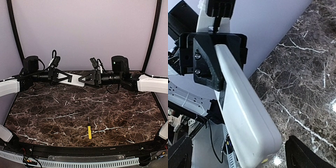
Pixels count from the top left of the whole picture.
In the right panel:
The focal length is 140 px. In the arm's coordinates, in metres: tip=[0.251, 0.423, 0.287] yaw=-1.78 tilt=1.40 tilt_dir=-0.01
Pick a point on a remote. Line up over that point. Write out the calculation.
Remote: at (242, 114)
Going straight down, the gripper lands at: (239, 143)
Error right in the picture ≈ 0.021 m
Error up in the picture ≈ 0.011 m
Picture right, in the arm's axes = (cos(yaw), sin(yaw)) = (cos(-1.78), sin(-1.78)) = (-0.208, -0.978)
Picture up, in the arm's axes = (-sin(yaw), cos(yaw)) = (0.978, -0.208)
Move = error right × picture right + error up × picture up = 0.021 × (-0.208, -0.978) + 0.011 × (0.978, -0.208) = (0.006, -0.023) m
Target = tip + move = (0.251, 0.423) + (0.006, -0.023) = (0.257, 0.400) m
Distance to move = √(0.006² + (-0.023)²) = 0.024 m
Lined up already (within 0.02 m)? 0.024 ≥ 0.02, so no
